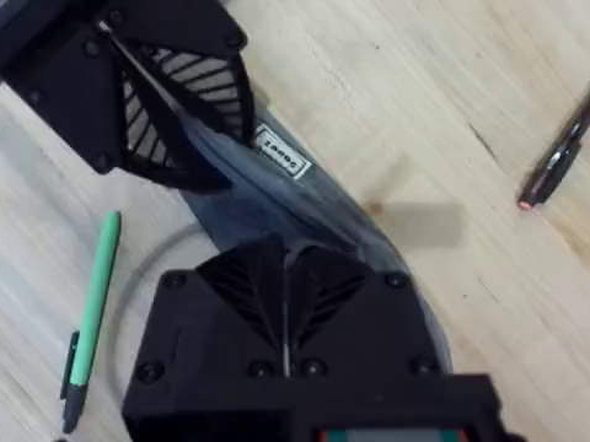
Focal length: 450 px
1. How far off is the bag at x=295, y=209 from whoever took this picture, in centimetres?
23.0 cm
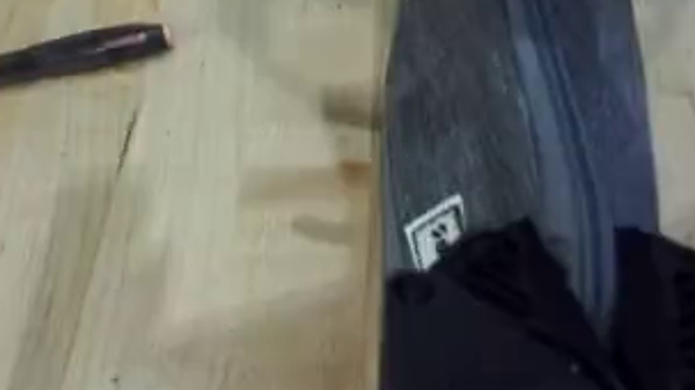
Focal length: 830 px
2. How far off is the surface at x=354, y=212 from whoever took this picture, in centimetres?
28.8 cm
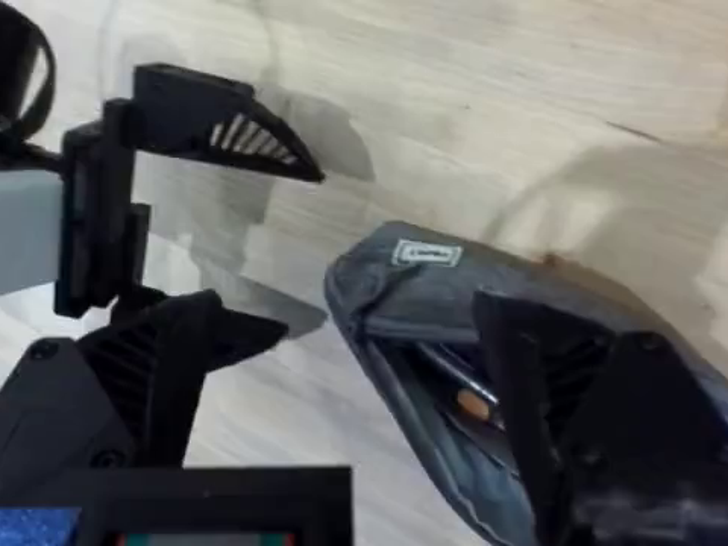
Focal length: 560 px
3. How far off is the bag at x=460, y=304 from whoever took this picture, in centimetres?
27.2 cm
